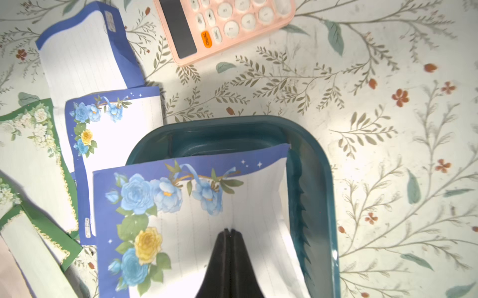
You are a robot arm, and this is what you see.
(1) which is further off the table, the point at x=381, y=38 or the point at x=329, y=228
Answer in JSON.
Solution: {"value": "point at x=329, y=228"}
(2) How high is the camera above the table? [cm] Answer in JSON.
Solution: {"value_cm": 19.4}
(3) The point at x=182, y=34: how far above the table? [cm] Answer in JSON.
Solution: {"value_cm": 1.6}
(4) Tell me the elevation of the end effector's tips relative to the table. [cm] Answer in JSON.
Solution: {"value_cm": 10.0}
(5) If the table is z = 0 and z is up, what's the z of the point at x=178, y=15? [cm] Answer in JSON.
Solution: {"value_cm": 1.6}
